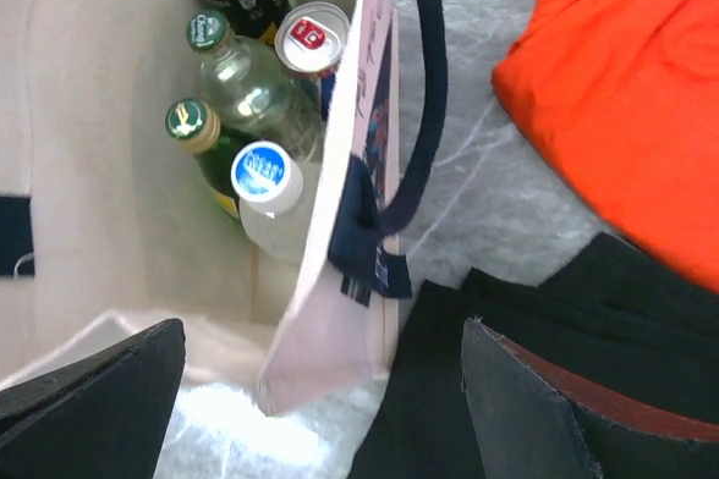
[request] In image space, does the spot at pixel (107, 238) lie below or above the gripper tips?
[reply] above
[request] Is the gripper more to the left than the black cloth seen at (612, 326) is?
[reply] yes
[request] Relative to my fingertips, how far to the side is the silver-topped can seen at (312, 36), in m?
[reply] left by 0.013
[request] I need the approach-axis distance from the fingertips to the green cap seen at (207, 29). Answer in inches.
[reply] 8.6
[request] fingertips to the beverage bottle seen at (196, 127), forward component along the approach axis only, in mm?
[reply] 146
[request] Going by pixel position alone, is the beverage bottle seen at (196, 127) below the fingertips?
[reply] no
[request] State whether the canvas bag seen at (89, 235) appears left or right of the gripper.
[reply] left
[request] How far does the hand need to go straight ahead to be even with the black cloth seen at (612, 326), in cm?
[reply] 10.6
